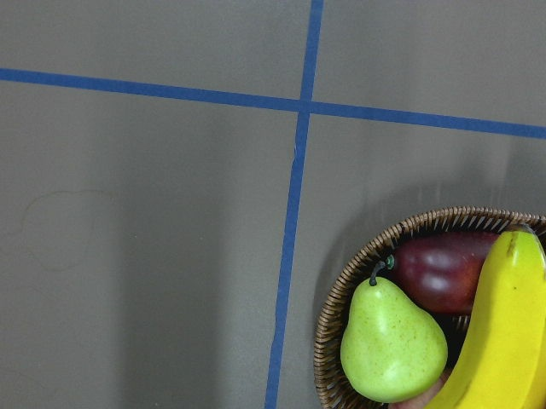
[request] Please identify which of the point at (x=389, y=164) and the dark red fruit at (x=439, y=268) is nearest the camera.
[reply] The dark red fruit at (x=439, y=268) is in front.
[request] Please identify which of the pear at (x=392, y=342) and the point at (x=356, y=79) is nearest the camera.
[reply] The pear at (x=392, y=342) is in front.
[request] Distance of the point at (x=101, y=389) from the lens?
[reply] Looks like 34.5 centimeters.
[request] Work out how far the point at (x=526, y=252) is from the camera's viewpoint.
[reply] I'd say 24.1 centimeters.
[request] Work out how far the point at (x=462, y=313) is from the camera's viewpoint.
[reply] Roughly 28.3 centimeters from the viewpoint.
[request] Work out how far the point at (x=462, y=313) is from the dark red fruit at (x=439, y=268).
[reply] Just about 3.9 centimeters.
